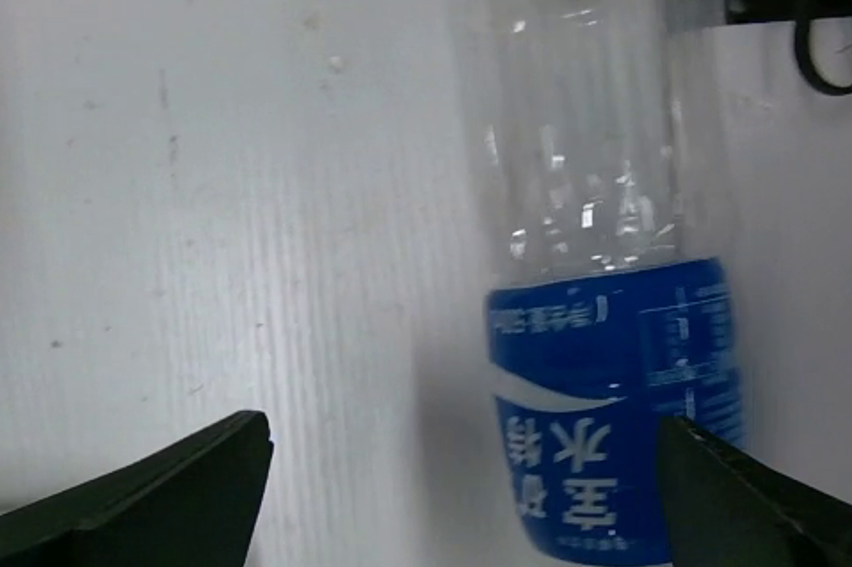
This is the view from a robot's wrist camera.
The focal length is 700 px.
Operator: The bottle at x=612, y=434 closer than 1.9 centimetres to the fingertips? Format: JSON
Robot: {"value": false}
